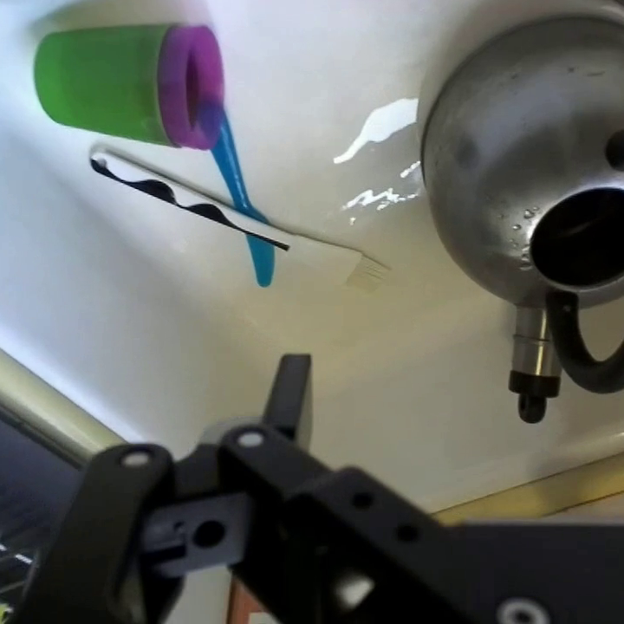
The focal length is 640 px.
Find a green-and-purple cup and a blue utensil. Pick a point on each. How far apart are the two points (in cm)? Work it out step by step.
Green-and-purple cup: pixel (105, 83), depth: about 38.6 cm
Blue utensil: pixel (236, 182), depth: about 49.5 cm
Difference in the image plane: about 6.9 cm
Depth difference = 49.5 - 38.6 = 10.9 cm
Distance = sqrt(difference in the image plane^2 + depth difference^2) = sqrt(6.9^2 + 10.9^2) = 12.9 cm
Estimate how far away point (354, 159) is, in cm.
48.7
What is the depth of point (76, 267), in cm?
46.0
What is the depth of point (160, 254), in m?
0.526
